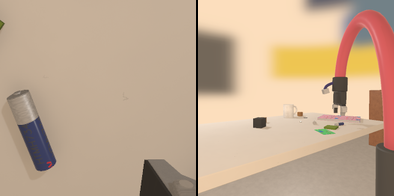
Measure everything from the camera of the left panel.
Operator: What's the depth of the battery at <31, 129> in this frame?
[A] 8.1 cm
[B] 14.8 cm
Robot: B
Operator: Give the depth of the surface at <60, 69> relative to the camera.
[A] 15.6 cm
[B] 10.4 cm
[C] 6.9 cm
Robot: A
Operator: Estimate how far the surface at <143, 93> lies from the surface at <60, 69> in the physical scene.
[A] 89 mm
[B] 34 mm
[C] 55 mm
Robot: C
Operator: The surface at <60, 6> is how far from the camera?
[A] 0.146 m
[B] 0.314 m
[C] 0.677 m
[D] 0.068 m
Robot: A
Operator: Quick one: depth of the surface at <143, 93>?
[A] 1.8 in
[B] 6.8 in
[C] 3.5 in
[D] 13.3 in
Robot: B
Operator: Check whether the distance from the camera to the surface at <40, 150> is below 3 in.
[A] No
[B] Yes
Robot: A
